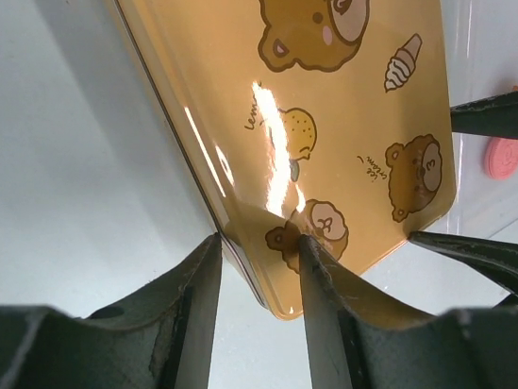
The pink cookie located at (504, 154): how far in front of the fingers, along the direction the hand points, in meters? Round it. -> 0.14
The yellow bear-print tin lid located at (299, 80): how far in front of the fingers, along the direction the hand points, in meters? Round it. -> 0.04
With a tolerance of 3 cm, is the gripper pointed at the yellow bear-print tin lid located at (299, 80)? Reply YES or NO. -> NO
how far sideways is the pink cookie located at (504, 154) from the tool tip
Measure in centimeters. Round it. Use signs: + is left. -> -20
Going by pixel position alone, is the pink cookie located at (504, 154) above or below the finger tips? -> above
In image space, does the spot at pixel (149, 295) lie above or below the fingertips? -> below
